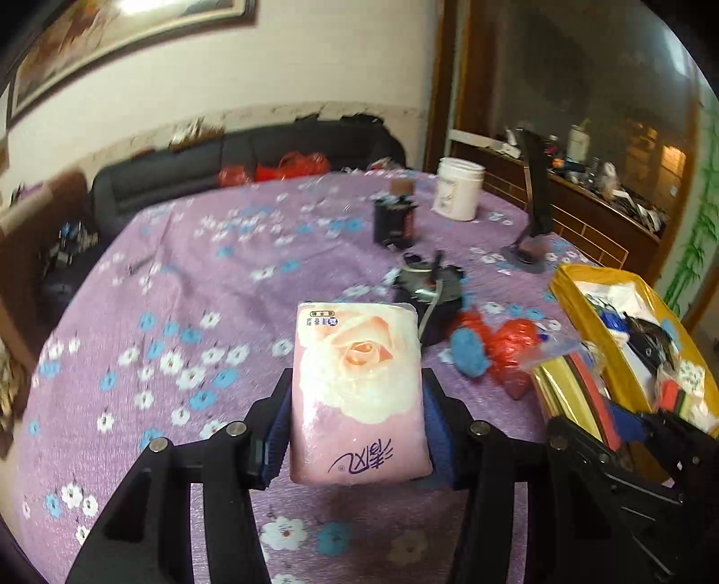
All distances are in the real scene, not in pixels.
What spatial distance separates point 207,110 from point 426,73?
1.467 metres

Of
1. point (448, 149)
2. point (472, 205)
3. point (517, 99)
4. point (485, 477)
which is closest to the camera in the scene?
point (485, 477)

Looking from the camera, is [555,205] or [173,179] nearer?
[555,205]

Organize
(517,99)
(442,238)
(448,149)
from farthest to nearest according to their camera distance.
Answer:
(448,149), (517,99), (442,238)

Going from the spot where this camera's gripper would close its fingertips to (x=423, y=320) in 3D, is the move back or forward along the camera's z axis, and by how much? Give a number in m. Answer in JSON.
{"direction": "forward", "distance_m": 0.085}

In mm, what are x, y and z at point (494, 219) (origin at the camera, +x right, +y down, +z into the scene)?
(275, -167, 491)

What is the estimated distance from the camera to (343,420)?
0.310 ft

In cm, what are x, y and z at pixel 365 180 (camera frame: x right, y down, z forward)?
(1.6, -29.8, 63.1)

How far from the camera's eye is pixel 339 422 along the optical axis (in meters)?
0.094

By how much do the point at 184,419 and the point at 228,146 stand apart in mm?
1412

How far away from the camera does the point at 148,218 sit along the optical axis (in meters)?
0.452

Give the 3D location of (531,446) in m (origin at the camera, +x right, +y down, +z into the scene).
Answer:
(0.055, 0.046, 0.067)

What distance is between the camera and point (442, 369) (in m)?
0.220

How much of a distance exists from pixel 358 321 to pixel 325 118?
1746 mm

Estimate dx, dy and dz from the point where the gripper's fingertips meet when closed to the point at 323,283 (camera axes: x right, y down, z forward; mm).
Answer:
(-38, -56, 170)

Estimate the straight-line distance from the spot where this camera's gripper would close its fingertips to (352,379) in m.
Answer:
0.029

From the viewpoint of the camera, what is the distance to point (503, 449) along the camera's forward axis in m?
0.064

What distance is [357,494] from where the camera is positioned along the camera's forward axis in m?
0.139

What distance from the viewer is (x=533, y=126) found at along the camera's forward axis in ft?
3.225

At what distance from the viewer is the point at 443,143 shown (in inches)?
58.52

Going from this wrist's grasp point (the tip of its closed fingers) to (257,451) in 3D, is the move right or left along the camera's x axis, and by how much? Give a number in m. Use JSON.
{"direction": "left", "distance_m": 0.030}

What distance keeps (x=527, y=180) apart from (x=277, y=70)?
1.588 meters

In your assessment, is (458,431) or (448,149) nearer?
(458,431)

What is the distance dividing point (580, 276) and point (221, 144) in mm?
1511

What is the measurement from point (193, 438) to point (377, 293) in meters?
0.221

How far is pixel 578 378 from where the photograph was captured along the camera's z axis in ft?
0.434

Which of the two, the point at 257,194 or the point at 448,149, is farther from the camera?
the point at 448,149
